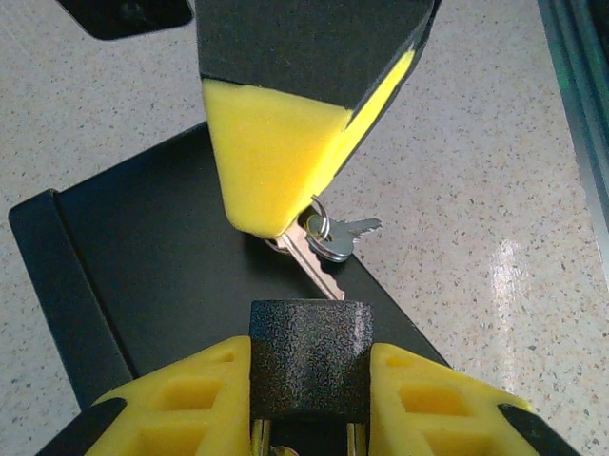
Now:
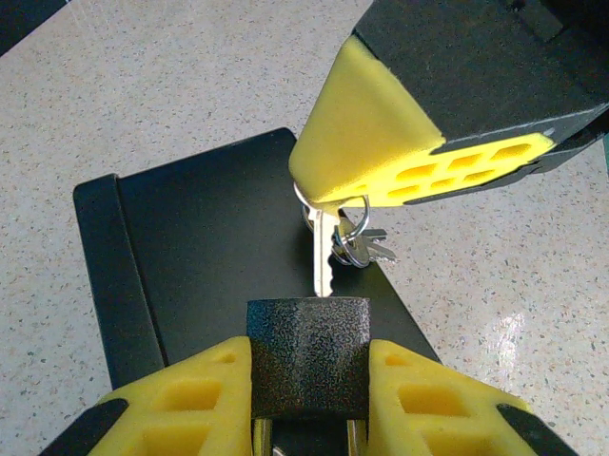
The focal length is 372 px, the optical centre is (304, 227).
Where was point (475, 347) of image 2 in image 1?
[451, 289]
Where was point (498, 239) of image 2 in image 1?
[461, 180]
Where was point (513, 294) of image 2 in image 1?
[482, 230]
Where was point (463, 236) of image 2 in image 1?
[426, 182]
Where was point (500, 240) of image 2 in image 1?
[464, 180]
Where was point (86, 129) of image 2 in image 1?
[26, 145]
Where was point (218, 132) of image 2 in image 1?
[164, 123]
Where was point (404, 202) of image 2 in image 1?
moved
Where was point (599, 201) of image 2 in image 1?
[555, 124]
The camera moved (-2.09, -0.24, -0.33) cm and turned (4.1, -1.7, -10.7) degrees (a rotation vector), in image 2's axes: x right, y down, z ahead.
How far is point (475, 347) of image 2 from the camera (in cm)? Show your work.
In image 1: (451, 289)
Lens distortion: small
With the camera's turn undone = (451, 289) rotated by (-4.1, 1.7, 10.7) degrees = (449, 346)
Parallax in x = 449 - 475 = -26 px
Pixels from centre = 449 - 304 = 145 px
Depth = (focal length · move right - pixels from centre · move ahead) / parallax = (372 · (-2.09) - 145 · (-0.33)) / (-26) = (-777.48 - (-47.85)) / (-26) = -729.63 / (-26) = 28.1 cm
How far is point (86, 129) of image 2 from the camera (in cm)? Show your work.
In image 1: (26, 145)
Lens distortion: small
With the camera's turn undone = (26, 145) rotated by (-4.1, 1.7, 10.7) degrees = (64, 127)
Parallax in x = 64 - 86 = -22 px
Pixels from centre = 64 - 304 = -240 px
Depth = (focal length · move right - pixels from centre · move ahead) / parallax = (372 · (-2.09) - (-240) · (-0.33)) / (-22) = (-777.48 - 79.2) / (-22) = -856.68 / (-22) = 38.9 cm
